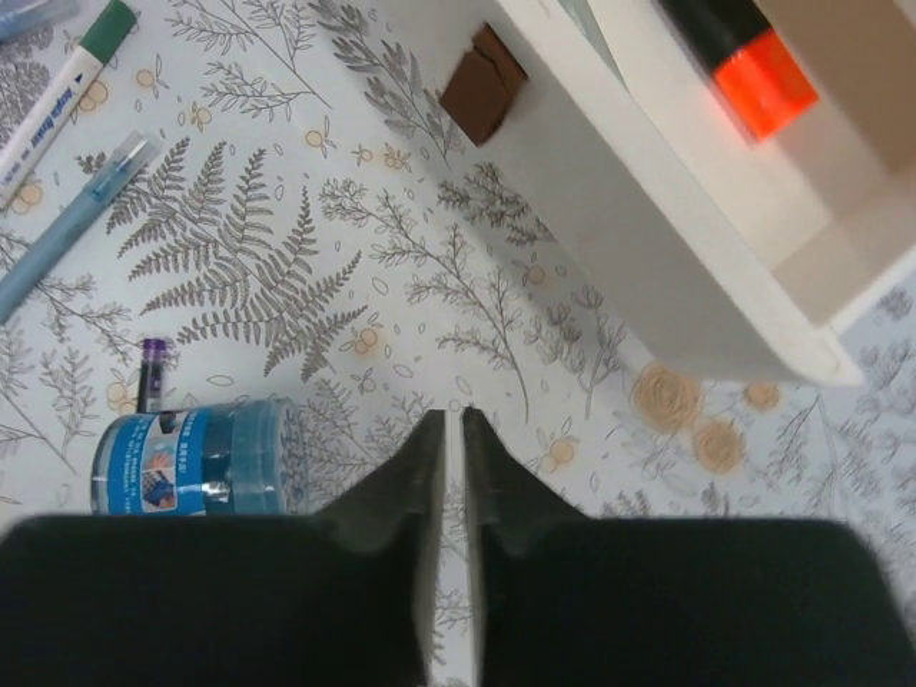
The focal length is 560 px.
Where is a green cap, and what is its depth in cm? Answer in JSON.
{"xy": [106, 35], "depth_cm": 27.2}
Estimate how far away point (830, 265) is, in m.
0.187
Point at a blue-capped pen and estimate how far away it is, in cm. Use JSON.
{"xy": [138, 149], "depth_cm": 27.3}
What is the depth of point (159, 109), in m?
0.280
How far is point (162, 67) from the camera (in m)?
0.281
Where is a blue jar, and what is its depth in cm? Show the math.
Pixel: (231, 458)
Edges: (94, 459), (303, 456)
Apparent span = sqrt((303 - 94)^2 + (459 - 456)^2) = 209 px
True span ≈ 8.3 cm
Distance from the camera = focal length * true span / apparent span = 560 * 8.3 / 209 = 22.2 cm
